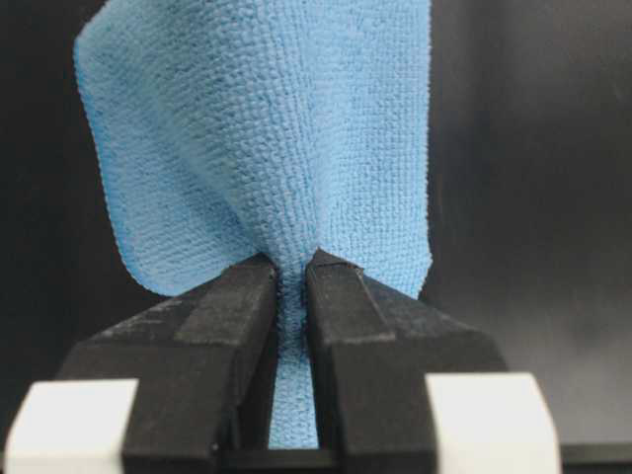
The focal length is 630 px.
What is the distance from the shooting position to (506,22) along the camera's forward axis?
1.003 ft

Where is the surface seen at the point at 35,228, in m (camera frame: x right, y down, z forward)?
(-0.141, -0.002, 0.328)

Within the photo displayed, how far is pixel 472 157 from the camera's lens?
31.3cm

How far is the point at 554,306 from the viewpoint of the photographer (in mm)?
318

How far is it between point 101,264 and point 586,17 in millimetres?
272

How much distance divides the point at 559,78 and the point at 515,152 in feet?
0.135

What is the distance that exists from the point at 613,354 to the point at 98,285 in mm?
267

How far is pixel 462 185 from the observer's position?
31.5cm

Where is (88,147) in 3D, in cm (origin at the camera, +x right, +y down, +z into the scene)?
(-11.1, -4.4, 32.2)

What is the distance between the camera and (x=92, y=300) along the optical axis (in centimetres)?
32.9

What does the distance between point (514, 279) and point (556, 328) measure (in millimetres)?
33

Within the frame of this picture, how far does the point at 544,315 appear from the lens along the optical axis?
31.9 centimetres

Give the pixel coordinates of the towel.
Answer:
(268, 149)

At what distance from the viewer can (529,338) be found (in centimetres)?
32.0

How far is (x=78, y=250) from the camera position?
1.074 feet
